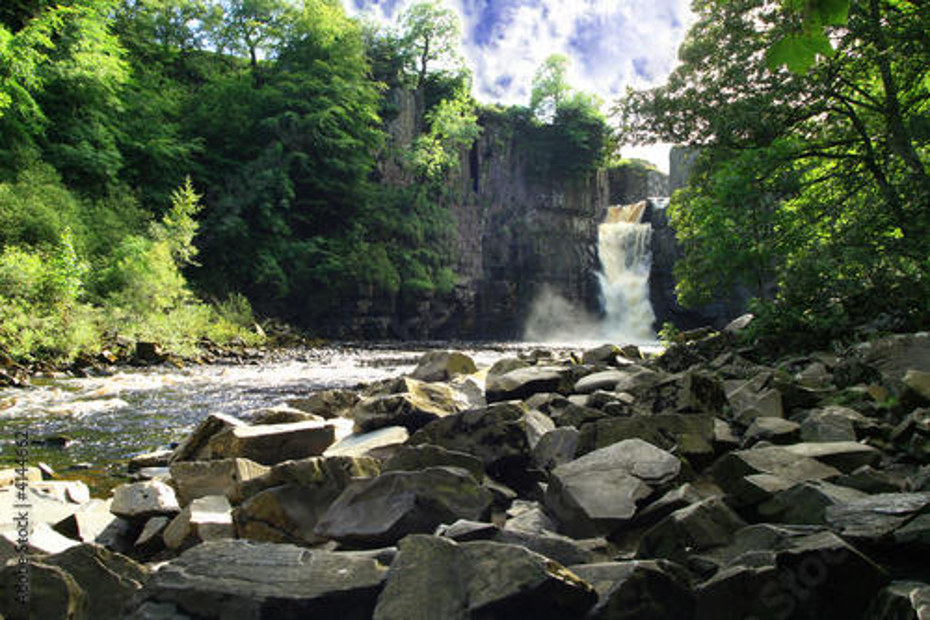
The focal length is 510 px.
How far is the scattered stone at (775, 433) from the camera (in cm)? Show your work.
Edge pixels: (744, 432), (800, 429)
Real span: about 36.4 cm
Apparent span = sqrt((800 - 744)^2 + (432 - 429)^2) = 56 px
Depth = focal length * real span / apparent span = 510 * 36.4 / 56 = 331.5 cm
